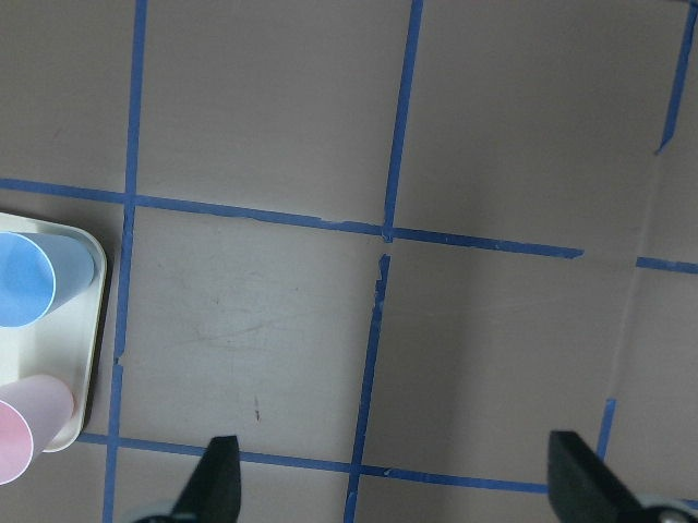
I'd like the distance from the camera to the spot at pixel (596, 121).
0.459 m
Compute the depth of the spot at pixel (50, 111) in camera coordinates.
0.453 m
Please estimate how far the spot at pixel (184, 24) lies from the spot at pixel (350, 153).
0.183 m
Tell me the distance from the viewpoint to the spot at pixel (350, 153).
0.461 m
